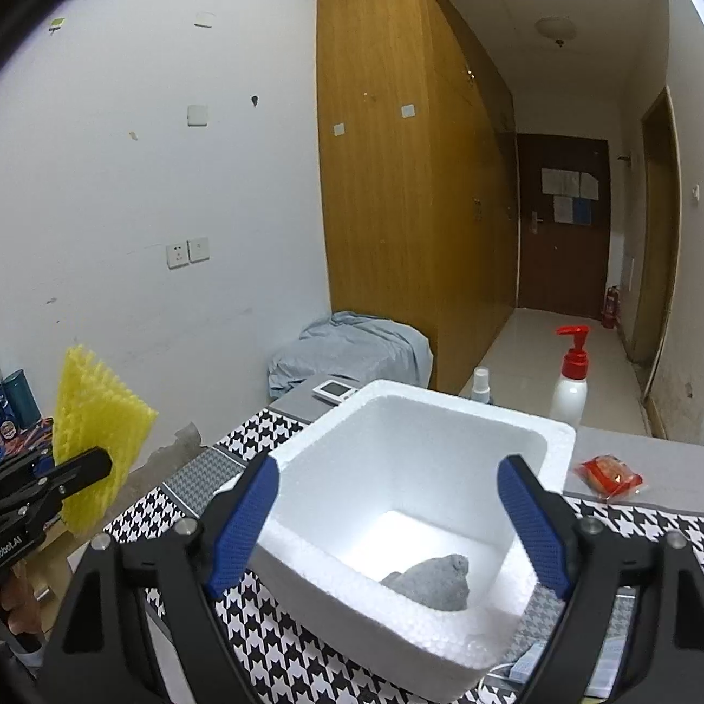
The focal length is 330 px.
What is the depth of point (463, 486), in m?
0.259
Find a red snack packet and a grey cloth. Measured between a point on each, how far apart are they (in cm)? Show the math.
Red snack packet: pixel (607, 475), depth ≈ 32.5 cm
Grey cloth: pixel (346, 345), depth ≈ 140.8 cm
Gap in the image plane ≈ 50.0 cm
Depth gap = 140.8 − 32.5 = 108.3 cm
Distance = √(gap in the image plane² + depth gap²) = √(50.0² + 108.3²) = 119.3 cm
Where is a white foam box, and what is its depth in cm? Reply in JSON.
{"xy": [388, 485], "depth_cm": 30.6}
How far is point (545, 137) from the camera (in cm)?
262.2
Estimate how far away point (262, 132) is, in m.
1.047
